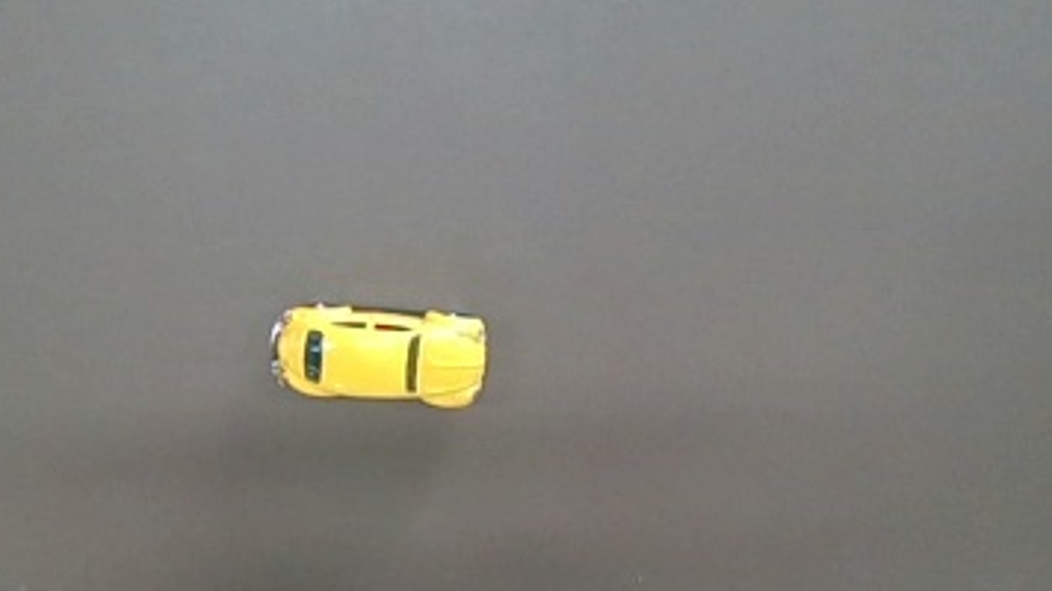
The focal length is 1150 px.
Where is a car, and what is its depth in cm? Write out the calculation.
Pixel: (379, 356)
Opposite edges: (272, 349), (487, 363)
Span in pixels = √((487 - 272)² + (363 - 349)²) = 215 px
True span ≈ 10.9 cm
Depth = focal length · true span / span in pixels = 1150 · 10.9 / 215 = 58.3 cm
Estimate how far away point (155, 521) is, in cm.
62.3
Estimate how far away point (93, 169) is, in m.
0.585
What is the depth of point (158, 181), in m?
0.586
